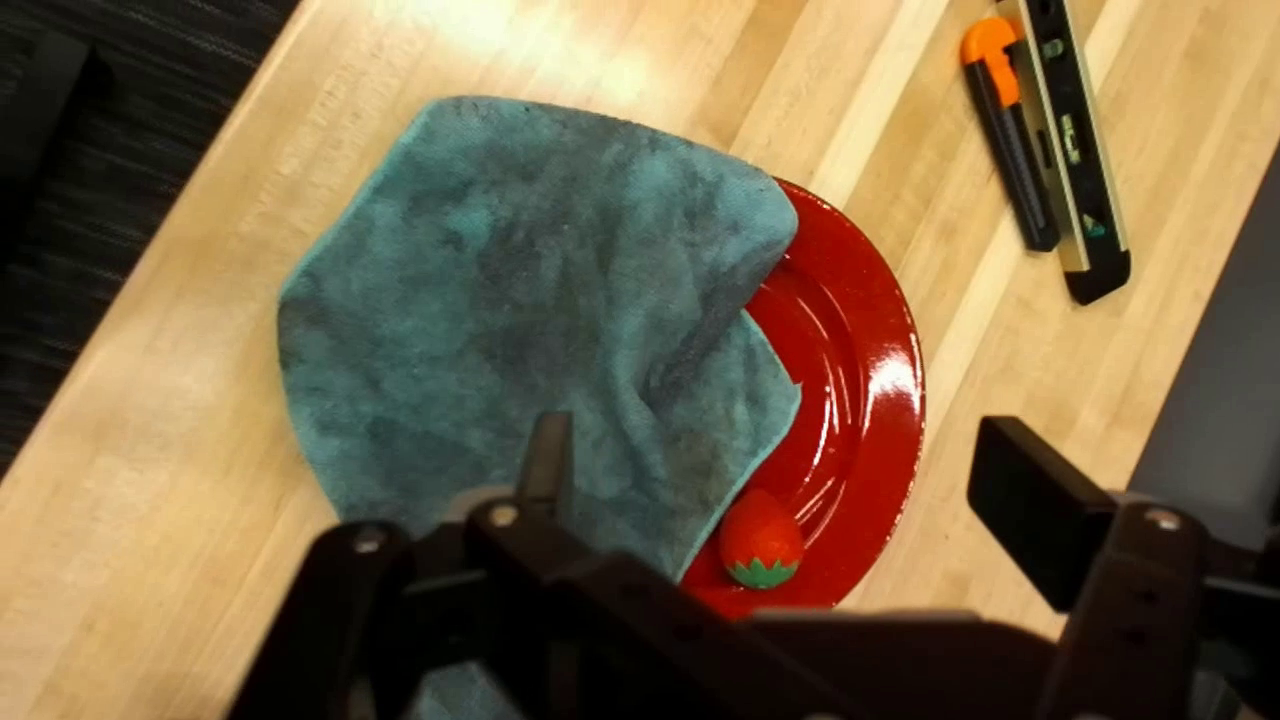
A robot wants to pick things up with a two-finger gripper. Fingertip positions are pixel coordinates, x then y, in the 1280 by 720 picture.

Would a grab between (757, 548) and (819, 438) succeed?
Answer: No

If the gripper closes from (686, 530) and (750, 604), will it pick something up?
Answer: No

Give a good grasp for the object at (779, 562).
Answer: [[718, 590], [784, 479]]

